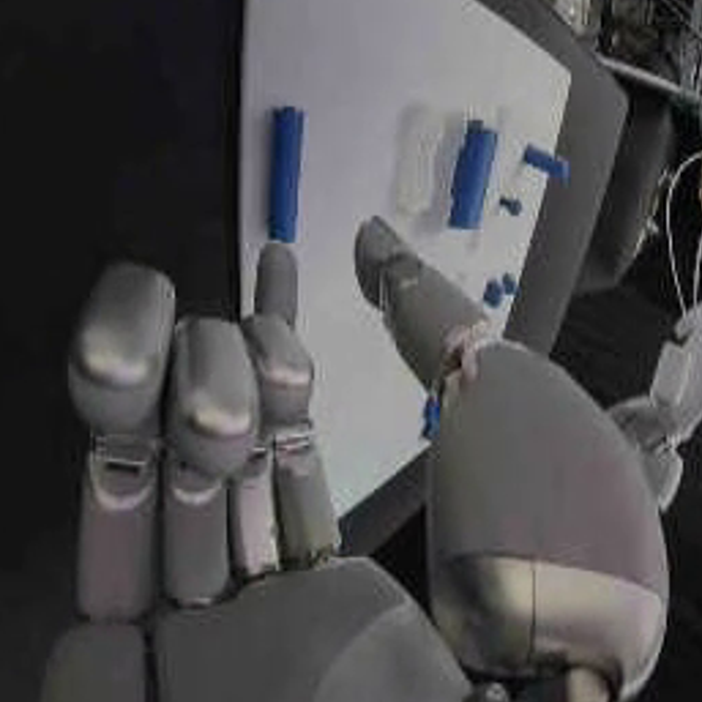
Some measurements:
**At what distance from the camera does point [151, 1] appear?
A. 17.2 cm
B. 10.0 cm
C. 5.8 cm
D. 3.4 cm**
B. 10.0 cm

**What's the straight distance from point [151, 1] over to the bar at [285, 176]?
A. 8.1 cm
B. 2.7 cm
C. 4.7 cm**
A. 8.1 cm

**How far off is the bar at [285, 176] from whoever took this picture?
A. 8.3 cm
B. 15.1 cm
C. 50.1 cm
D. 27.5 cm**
B. 15.1 cm

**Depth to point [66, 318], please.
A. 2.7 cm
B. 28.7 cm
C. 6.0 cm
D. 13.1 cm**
D. 13.1 cm

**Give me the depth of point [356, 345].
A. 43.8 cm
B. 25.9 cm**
B. 25.9 cm

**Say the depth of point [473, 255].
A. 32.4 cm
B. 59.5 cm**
A. 32.4 cm

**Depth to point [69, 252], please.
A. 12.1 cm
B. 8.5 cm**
A. 12.1 cm

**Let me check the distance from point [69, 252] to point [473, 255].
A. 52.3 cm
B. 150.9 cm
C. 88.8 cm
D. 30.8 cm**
D. 30.8 cm

